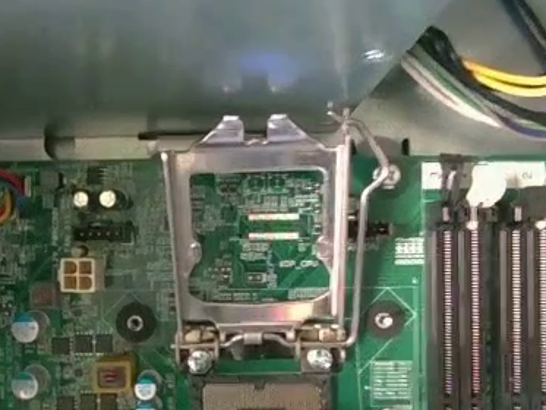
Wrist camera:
Say the depth of the grey metal case wall at (x=135, y=3).
8.3 cm
distance from camera to the dark open socket at (x=268, y=397)?
16.3 cm
What depth does the camera see the green motherboard at (x=5, y=325) at?
16.8 cm
depth from camera for the spot at (x=13, y=390)
15.8 cm
I want the depth gap: how far behind the spot at (x=223, y=12) is the spot at (x=270, y=213)?
8.7 cm
